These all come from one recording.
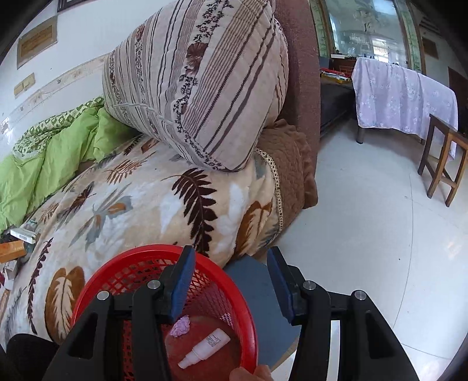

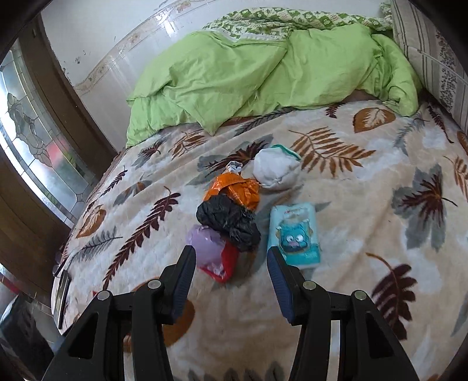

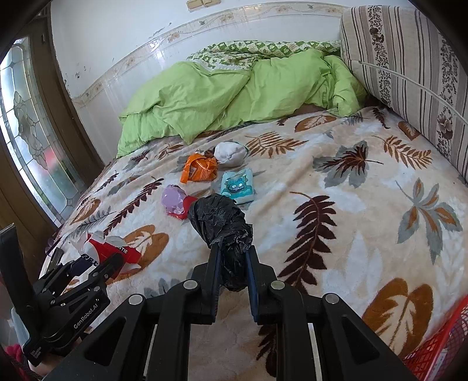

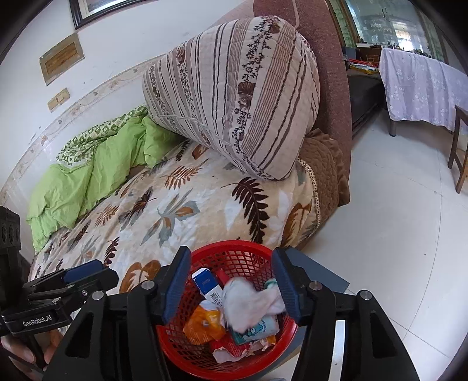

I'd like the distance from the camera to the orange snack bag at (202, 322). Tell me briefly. It's about 22.4 centimetres away.
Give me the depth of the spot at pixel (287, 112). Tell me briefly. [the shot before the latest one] Roughly 54.0 centimetres.
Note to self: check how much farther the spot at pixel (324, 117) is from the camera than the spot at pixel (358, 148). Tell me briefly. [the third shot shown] About 18.2 centimetres further away.
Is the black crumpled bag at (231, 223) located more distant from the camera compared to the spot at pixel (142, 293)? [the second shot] yes
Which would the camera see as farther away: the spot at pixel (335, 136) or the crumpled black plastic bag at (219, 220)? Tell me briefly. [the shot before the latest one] It's the spot at pixel (335, 136).
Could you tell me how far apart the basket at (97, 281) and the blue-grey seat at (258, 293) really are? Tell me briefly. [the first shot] My estimate is 25.1 centimetres.
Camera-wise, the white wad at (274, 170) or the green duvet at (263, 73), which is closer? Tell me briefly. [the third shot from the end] That would be the white wad.
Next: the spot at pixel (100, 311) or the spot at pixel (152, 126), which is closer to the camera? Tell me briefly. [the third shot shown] The spot at pixel (100, 311).
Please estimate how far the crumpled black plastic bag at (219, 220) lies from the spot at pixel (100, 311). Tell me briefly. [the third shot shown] Straight line: 13.7 centimetres.
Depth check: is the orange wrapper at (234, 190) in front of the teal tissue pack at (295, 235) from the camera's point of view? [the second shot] no
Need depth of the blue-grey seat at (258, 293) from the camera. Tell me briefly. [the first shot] 28.2 centimetres from the camera.
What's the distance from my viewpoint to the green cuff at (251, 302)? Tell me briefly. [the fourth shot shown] Depth: 23.7 centimetres.
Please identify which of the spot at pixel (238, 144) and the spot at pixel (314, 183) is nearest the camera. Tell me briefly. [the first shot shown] Going with the spot at pixel (238, 144).
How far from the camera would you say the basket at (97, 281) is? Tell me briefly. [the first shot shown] About 15.7 centimetres.
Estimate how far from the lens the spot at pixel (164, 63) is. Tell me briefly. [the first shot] Close to 20.1 centimetres.
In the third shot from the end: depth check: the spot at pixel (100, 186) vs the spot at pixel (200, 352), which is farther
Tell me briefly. Farther: the spot at pixel (100, 186)
